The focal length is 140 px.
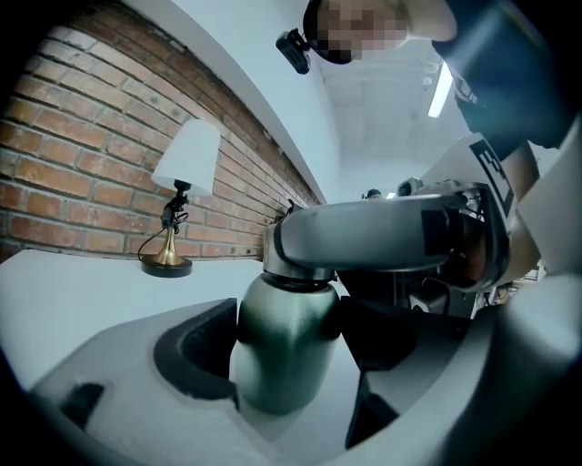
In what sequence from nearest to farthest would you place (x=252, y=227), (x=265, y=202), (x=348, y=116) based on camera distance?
(x=252, y=227) → (x=265, y=202) → (x=348, y=116)

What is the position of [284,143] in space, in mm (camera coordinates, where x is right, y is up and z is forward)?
(-41, 528, 738)

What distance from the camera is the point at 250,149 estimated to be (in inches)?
24.16

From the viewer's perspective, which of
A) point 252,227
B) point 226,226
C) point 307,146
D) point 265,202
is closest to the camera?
point 226,226

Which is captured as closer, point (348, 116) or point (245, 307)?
point (245, 307)

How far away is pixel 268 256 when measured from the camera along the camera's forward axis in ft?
0.291

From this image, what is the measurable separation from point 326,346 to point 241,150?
2.345ft

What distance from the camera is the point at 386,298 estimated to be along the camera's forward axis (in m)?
0.103

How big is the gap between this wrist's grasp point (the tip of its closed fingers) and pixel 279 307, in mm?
37

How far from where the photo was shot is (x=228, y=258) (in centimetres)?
58.6

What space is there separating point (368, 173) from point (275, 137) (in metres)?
2.618

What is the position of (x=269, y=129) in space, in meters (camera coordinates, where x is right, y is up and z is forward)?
(-0.115, 0.546, 0.633)

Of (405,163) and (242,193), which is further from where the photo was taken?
(405,163)

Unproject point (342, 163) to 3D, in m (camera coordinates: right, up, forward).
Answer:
(1.140, 1.517, 2.769)

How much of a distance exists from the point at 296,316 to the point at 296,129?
0.932m

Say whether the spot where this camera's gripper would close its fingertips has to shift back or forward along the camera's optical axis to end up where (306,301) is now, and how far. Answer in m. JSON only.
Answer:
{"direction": "back", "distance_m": 0.032}

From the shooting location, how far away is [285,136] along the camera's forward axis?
678 mm

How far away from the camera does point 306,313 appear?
0.076 m

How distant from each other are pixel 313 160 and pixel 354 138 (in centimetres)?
238.6

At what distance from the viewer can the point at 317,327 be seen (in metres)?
0.076

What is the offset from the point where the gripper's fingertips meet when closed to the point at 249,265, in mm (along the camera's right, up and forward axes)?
(-182, -89, 445)

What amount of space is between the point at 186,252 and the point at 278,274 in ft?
1.573

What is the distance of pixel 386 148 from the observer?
234.0 cm

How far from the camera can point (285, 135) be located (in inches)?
26.09

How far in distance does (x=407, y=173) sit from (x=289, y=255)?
341.5cm

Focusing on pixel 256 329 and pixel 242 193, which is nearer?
pixel 256 329

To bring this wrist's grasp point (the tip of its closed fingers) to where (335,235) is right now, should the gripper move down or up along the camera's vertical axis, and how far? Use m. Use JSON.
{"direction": "up", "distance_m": 0.052}
